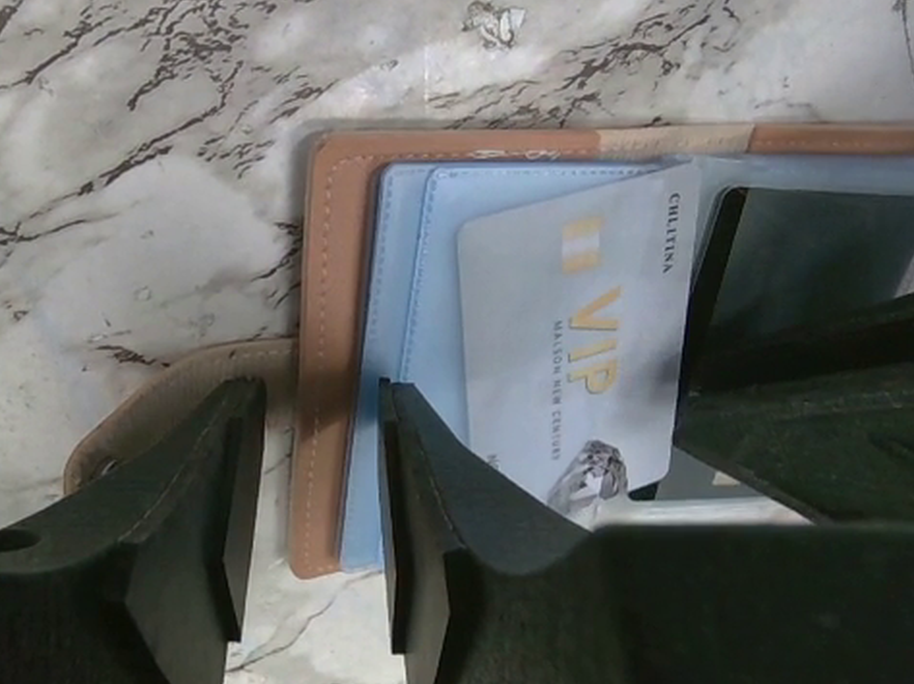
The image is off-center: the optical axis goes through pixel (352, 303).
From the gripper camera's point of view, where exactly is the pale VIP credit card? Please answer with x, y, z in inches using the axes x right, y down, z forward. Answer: 1.8, -0.2, 6.1
